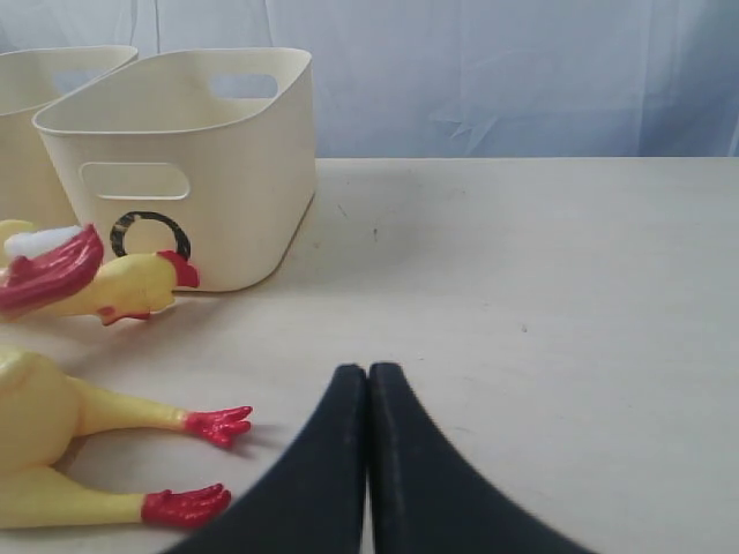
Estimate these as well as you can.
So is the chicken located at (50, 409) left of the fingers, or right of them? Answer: left
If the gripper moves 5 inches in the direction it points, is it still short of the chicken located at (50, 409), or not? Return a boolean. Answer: true
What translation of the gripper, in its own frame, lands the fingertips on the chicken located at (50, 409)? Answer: left: 6.6 inches, down: 4.5 inches, forward: 6.3 inches
